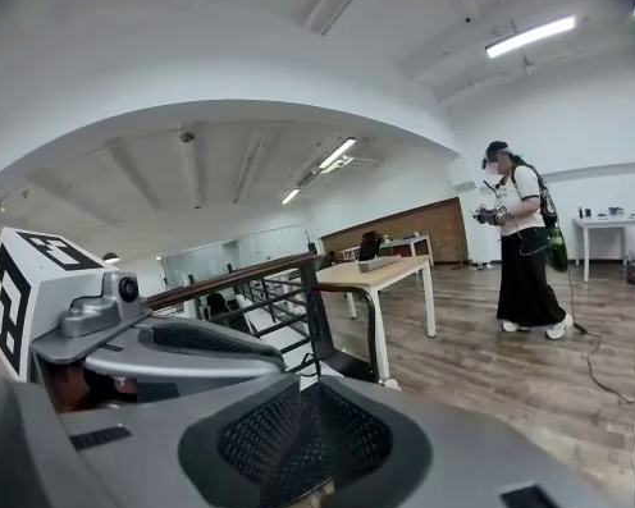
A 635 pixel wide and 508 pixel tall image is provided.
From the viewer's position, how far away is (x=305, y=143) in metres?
4.21

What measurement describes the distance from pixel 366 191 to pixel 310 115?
418.7 centimetres

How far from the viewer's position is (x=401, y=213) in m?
4.68

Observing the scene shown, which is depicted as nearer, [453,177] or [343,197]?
[453,177]

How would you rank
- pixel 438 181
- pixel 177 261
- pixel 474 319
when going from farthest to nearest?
pixel 177 261, pixel 438 181, pixel 474 319

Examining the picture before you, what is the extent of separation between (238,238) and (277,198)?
1.92 m

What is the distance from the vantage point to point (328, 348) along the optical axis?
91.4cm

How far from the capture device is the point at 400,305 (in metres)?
2.53

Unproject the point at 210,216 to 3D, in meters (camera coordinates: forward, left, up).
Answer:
(5.940, 3.534, 1.318)

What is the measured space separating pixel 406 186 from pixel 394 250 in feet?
5.11

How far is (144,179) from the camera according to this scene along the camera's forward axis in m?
3.46

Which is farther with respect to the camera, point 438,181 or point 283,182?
point 283,182

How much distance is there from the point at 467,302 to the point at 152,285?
791.9 cm

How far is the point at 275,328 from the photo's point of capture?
1.16 meters

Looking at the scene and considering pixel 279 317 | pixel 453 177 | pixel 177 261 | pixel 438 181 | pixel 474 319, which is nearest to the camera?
pixel 474 319

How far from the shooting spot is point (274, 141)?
12.441 feet

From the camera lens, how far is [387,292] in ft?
10.64

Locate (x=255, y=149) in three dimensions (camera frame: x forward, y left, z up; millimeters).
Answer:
(3799, 1271, 2251)

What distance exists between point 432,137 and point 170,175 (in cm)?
527.0

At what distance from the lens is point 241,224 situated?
6.35 m

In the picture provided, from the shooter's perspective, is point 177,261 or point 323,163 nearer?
point 323,163

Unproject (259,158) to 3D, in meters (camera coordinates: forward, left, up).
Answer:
(4.128, 1.282, 2.205)

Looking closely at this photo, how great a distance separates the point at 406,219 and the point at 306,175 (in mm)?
2712
